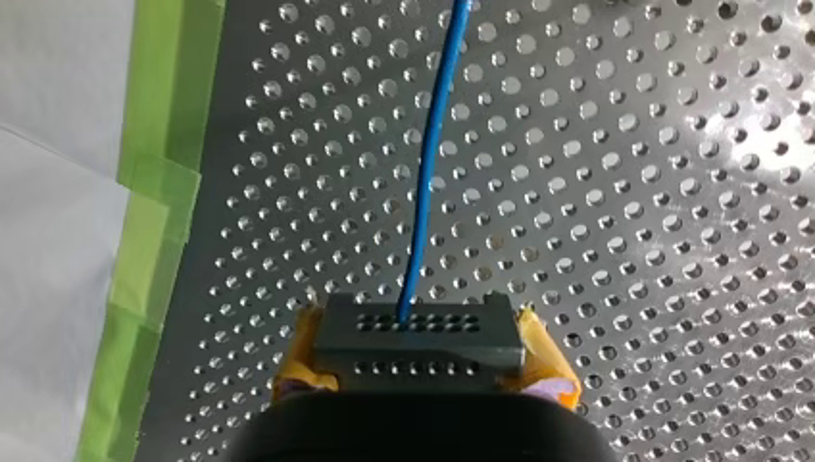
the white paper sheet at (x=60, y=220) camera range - 0.37 m
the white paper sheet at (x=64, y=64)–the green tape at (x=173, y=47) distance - 0.07 m
